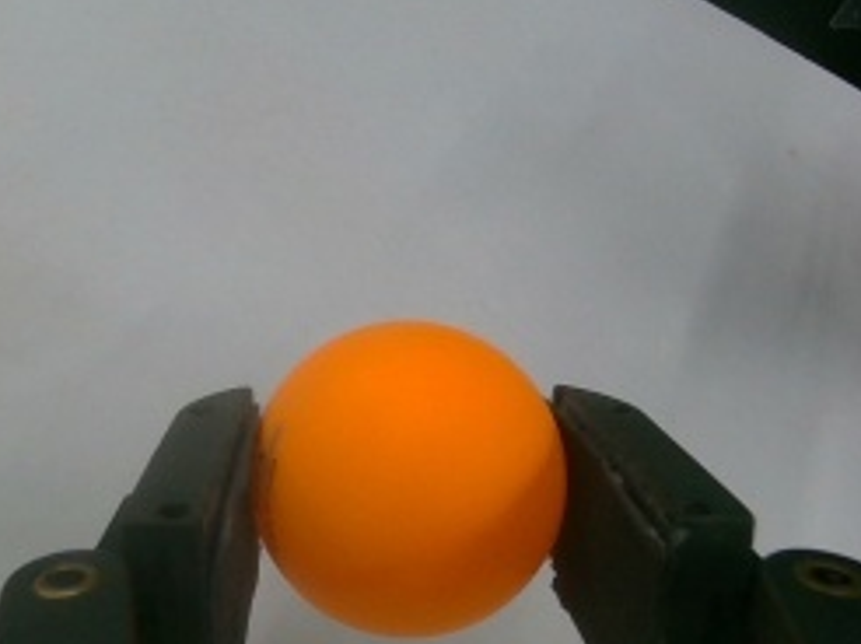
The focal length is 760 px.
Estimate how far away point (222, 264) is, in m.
0.196
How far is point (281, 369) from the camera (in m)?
0.184
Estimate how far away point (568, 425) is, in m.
0.083
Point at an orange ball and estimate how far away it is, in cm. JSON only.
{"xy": [414, 460], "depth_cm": 7.4}
